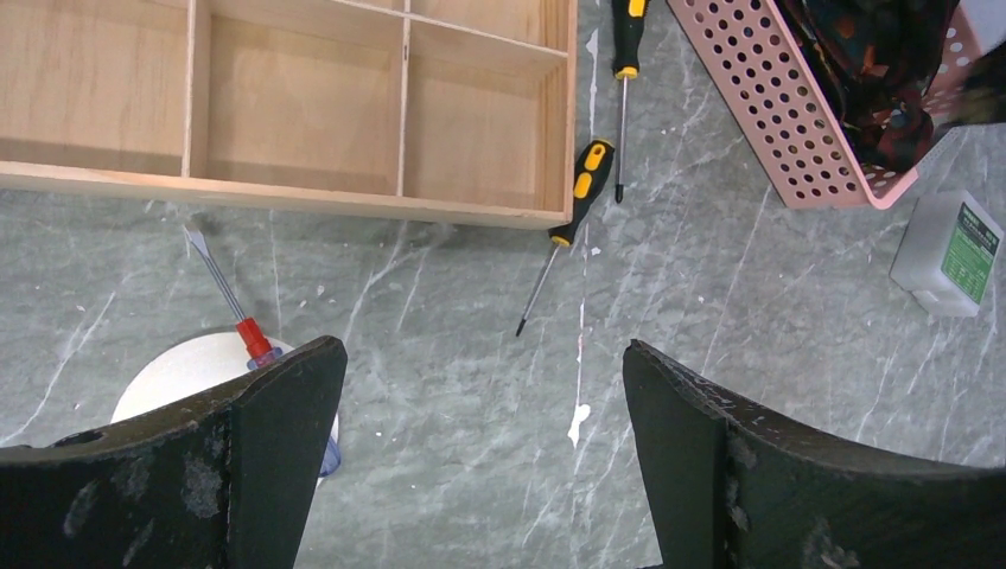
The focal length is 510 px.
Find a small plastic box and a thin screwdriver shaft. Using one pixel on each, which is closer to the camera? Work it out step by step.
Small plastic box: at (944, 261), depth ≈ 49.9 cm
Thin screwdriver shaft: at (193, 231), depth ≈ 30.0 cm
Compare the depths: 30.0 < 49.9
Closer to the camera: thin screwdriver shaft
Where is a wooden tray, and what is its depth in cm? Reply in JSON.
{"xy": [364, 107], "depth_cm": 33.3}
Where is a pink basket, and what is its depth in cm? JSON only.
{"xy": [734, 29], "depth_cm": 39.7}
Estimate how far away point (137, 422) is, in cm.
8.6
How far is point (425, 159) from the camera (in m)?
0.348
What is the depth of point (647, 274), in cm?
41.9
